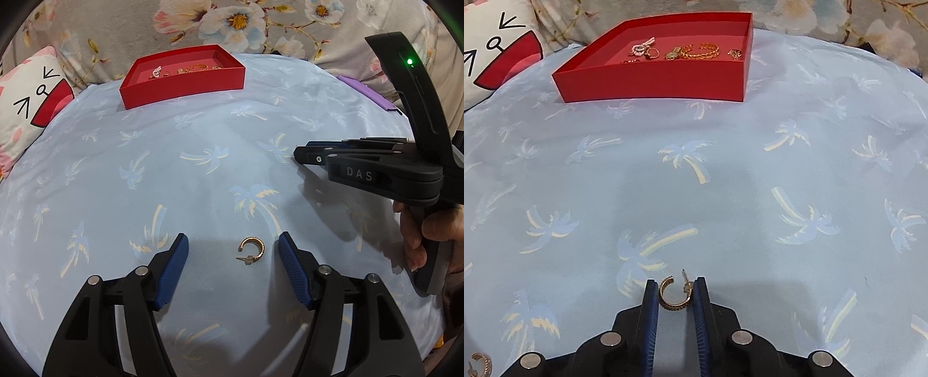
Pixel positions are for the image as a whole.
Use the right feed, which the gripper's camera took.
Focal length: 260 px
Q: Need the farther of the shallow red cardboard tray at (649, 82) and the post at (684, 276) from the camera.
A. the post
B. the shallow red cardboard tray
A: B
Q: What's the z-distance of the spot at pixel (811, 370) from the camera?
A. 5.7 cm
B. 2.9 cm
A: A
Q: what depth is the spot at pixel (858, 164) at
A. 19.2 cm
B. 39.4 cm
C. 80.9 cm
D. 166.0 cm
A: A
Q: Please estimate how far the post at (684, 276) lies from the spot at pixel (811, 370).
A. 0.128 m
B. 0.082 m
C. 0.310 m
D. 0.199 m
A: B
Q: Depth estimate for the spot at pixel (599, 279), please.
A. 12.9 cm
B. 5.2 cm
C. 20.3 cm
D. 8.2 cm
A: A
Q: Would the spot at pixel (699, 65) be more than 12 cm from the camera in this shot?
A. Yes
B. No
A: A
